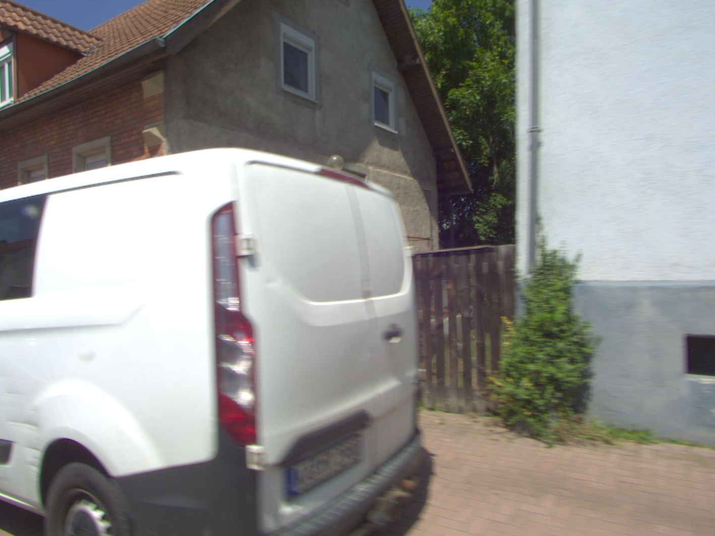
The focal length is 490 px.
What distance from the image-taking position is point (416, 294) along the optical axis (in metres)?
2.98

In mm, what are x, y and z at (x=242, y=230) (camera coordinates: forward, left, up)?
(1964, 461, 146)

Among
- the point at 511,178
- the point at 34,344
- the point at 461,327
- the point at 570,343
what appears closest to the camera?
the point at 34,344

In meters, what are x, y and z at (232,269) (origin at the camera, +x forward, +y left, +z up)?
(1.87, 0.48, -0.01)

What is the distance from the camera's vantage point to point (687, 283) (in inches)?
158

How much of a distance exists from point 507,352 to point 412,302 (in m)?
2.18

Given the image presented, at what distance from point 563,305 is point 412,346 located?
217 cm

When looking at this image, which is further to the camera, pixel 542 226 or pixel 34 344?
pixel 542 226

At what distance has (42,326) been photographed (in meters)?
2.21

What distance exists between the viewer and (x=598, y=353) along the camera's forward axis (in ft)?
13.5

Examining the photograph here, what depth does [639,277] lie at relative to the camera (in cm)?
419

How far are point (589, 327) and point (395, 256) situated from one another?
2206 millimetres

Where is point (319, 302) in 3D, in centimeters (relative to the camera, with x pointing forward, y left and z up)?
(208, 16, -14)

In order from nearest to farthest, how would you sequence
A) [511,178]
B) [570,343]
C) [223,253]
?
1. [223,253]
2. [570,343]
3. [511,178]

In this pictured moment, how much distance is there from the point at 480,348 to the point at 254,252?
11.7 ft

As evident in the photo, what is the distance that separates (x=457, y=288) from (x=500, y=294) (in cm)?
45

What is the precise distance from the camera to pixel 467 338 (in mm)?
5037

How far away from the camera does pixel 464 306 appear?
504cm

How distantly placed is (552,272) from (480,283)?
696 mm

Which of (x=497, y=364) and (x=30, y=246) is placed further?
(x=497, y=364)

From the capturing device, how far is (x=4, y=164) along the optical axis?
1041 cm

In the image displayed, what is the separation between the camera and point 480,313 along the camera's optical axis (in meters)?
4.96

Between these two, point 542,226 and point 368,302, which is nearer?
point 368,302
